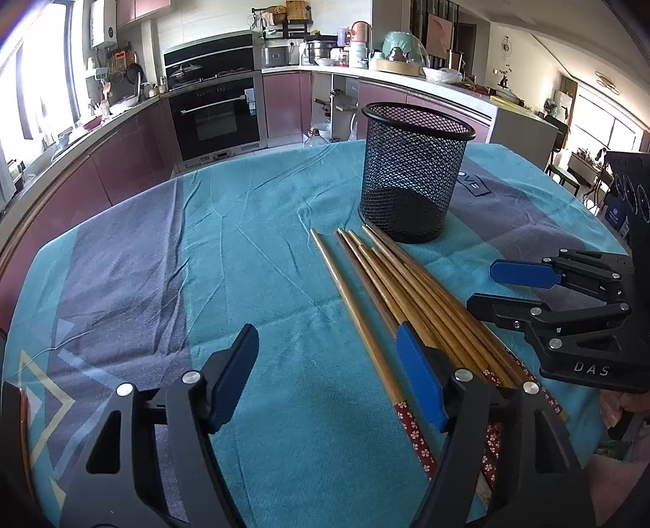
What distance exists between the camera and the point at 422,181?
13.8cm

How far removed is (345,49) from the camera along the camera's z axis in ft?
4.027

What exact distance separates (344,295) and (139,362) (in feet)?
0.405

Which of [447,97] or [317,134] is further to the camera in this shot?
[317,134]

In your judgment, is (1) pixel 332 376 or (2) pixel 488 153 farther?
(2) pixel 488 153

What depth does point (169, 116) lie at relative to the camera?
143.1 cm

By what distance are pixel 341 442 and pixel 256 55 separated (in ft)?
8.258

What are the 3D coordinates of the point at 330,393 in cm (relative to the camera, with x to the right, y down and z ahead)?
(0.2, 5.8, 9.9)

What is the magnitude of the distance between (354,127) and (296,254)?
1.503 m

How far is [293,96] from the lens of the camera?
69.14 inches

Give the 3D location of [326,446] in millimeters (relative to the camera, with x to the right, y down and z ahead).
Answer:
(0, 76, 82)

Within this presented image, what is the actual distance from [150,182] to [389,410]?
1.642 m

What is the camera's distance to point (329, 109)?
1506 millimetres

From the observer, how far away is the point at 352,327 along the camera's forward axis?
4.85 inches

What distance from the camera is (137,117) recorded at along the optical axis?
3.202 ft

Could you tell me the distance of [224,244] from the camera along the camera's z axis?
0.165 metres
